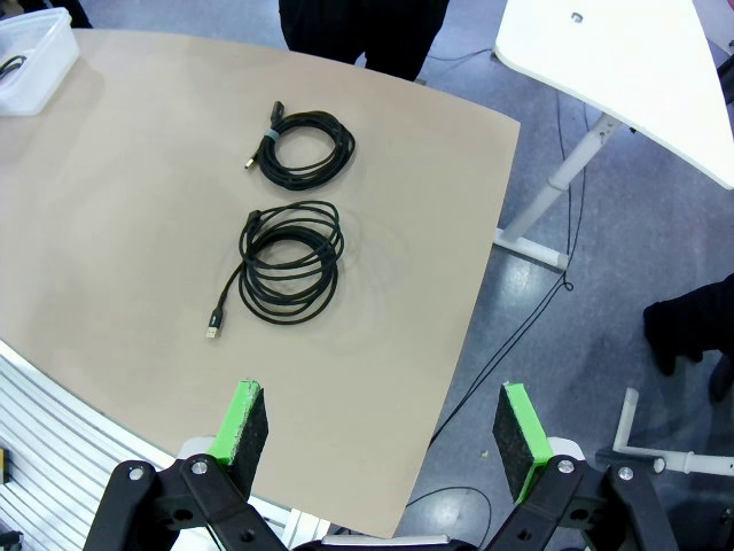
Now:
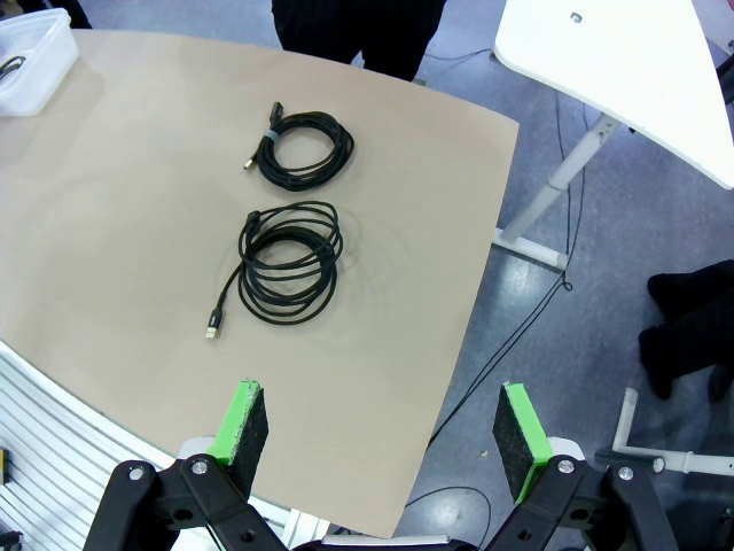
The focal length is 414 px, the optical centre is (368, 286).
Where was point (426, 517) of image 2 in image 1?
[426, 517]
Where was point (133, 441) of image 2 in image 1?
[134, 441]
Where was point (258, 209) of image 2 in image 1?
[259, 208]
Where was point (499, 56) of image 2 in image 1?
[500, 56]
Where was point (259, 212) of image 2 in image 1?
[260, 212]
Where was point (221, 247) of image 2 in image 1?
[222, 247]
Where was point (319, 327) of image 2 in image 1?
[320, 327]
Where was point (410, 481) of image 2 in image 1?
[410, 481]
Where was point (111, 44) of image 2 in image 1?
[112, 43]
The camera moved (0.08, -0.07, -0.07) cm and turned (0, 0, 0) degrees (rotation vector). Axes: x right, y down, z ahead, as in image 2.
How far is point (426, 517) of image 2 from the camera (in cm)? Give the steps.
Same point in image 1: (426, 517)
Lens distortion: too large to triangulate
Estimated depth ≈ 124.2 cm
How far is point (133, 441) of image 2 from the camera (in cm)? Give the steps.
Same point in image 1: (134, 441)
Lens distortion: too large to triangulate
Estimated depth ≈ 55.9 cm
